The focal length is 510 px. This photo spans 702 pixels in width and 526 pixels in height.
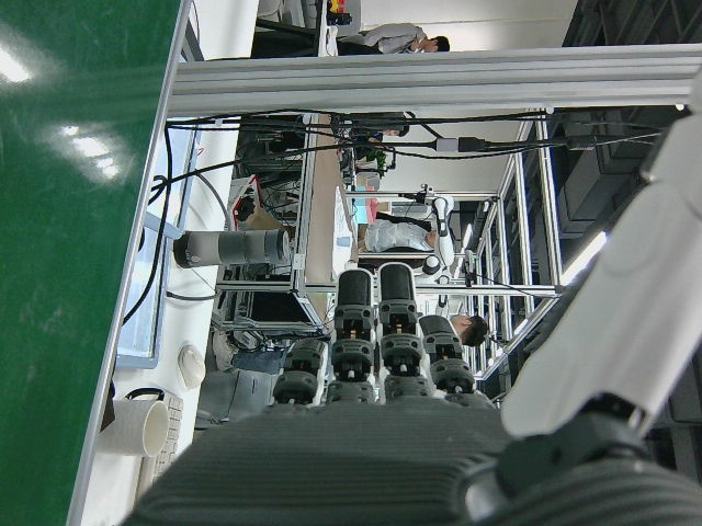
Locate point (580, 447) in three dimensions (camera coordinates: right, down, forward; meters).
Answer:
(0.037, 0.029, 0.083)

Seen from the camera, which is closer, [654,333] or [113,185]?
[654,333]

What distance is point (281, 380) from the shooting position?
0.19m

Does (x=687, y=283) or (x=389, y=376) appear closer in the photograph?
(x=687, y=283)

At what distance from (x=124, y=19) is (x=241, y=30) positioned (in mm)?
1176

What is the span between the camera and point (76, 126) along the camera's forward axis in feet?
0.99

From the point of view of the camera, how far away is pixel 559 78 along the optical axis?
0.55 metres

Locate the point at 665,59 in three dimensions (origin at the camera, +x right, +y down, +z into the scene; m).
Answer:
(0.332, -0.220, 0.537)

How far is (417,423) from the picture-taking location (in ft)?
0.34

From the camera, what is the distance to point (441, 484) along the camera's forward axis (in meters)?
0.09

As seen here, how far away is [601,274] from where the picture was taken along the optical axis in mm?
92

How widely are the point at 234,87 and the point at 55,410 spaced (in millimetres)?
417

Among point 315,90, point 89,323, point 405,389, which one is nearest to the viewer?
point 405,389

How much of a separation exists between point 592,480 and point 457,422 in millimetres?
32

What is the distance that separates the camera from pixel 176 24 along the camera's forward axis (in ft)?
1.42

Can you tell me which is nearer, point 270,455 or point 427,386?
point 270,455

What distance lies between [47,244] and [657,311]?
0.959 feet

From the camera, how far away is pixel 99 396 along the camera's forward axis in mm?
320

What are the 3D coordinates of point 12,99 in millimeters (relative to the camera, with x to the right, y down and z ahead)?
(-171, -84, 254)

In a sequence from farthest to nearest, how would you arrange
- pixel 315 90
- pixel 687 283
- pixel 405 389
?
pixel 315 90, pixel 405 389, pixel 687 283

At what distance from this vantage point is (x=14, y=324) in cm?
25.5

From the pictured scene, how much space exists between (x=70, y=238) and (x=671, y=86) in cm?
58.4
